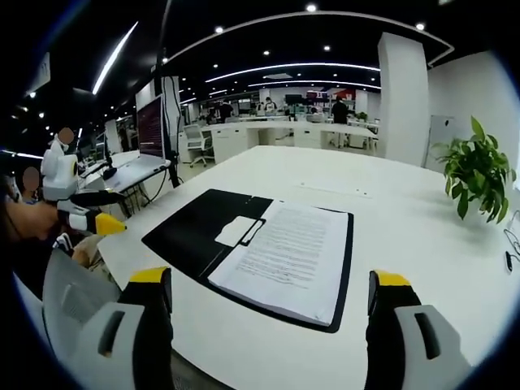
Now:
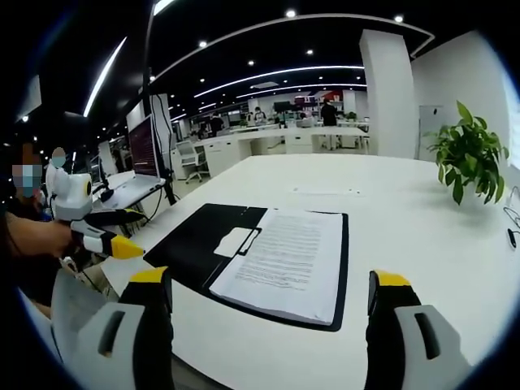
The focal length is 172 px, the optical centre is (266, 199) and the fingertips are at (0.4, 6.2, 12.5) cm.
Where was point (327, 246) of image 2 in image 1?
[332, 245]
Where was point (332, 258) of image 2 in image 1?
[336, 257]
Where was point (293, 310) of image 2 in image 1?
[293, 308]
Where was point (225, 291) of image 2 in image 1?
[224, 281]
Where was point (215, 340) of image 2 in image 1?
[211, 333]
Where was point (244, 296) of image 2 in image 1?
[244, 288]
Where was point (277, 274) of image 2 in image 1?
[279, 268]
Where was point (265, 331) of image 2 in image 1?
[264, 327]
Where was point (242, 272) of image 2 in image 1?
[243, 264]
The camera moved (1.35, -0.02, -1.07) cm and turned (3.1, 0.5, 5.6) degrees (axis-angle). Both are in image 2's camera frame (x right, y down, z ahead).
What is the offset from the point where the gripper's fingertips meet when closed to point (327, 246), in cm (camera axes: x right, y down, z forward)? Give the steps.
In image 1: (332, 245)
Lens distortion: small
Without the rotation = (332, 245) rotated by (-3.1, -0.5, -5.6) degrees = (336, 248)
Shift in x = 336 - 327 = 9 px, too small to triangulate
Depth by eye ≈ 32.8 cm
Right of the camera ≈ 12.5 cm
Down from the camera ≈ 9.8 cm
Offset = (right, down, depth) - fingertips = (12.5, 9.8, 32.8) - (0.4, 6.2, 12.5) = (12.1, 3.6, 20.3) cm
Would the fingertips close on that exact spot? no
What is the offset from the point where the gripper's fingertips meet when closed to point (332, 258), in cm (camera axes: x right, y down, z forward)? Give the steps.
In image 1: (336, 257)
Lens distortion: small
Without the rotation = (336, 257) rotated by (-3.1, -0.5, -5.6) degrees = (341, 260)
Shift in x = 341 - 332 = 9 px, too small to triangulate
Depth by eye ≈ 29.5 cm
Right of the camera ≈ 12.5 cm
Down from the camera ≈ 11.3 cm
Offset = (right, down, depth) - fingertips = (12.5, 11.3, 29.5) - (0.4, 6.2, 12.5) = (12.1, 5.1, 17.0) cm
Would the fingertips close on that exact spot? no
